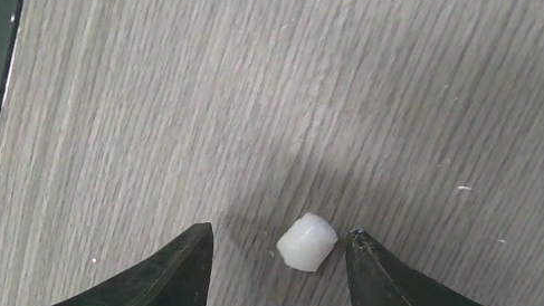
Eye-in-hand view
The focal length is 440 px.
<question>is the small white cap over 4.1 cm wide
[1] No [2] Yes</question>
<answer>[1]</answer>
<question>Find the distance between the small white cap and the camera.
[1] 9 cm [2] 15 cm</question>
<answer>[2]</answer>
